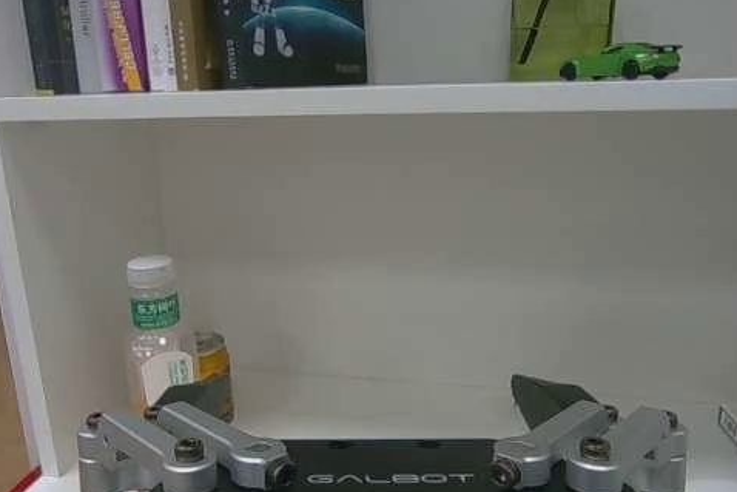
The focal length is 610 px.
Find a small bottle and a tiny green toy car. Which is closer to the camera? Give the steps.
Small bottle: at (565, 6), depth ≈ 54.7 cm
Tiny green toy car: at (623, 60), depth ≈ 40.0 cm
Comparison: 40.0 < 54.7
Answer: tiny green toy car
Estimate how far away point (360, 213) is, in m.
0.679
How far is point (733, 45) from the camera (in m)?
0.558
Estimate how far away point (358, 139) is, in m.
0.657
